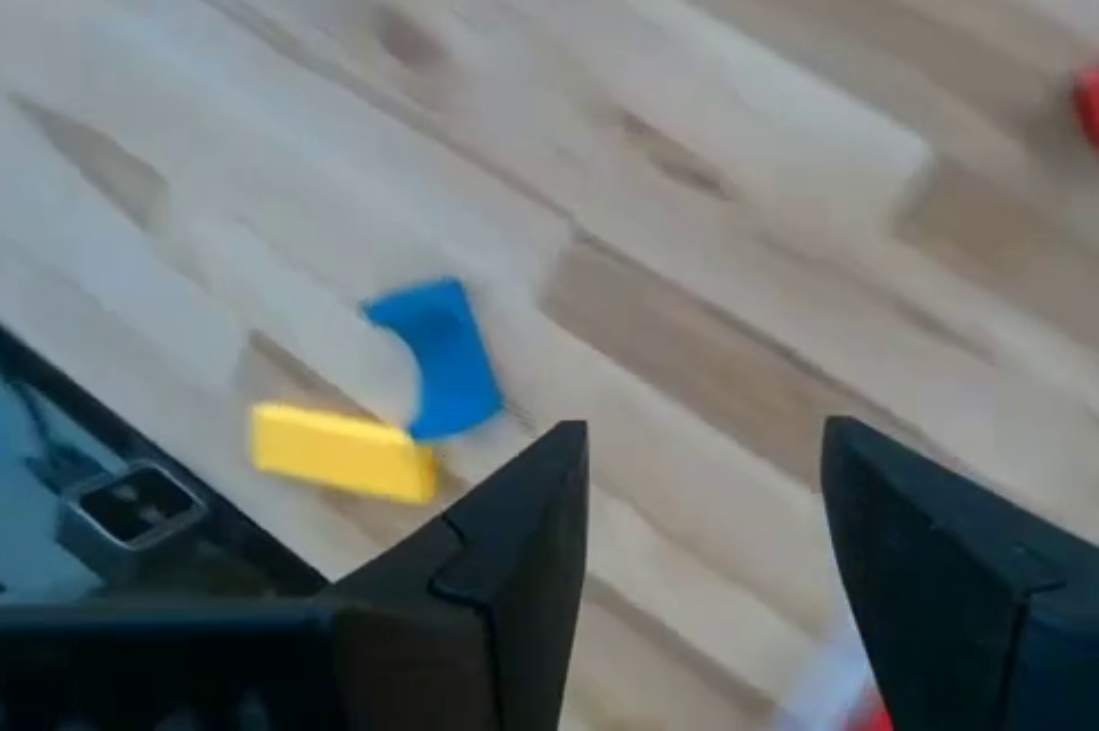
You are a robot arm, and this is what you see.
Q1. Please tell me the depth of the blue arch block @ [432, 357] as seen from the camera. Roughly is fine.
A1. 31 cm

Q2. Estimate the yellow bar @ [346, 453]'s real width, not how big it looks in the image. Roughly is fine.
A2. 4 cm

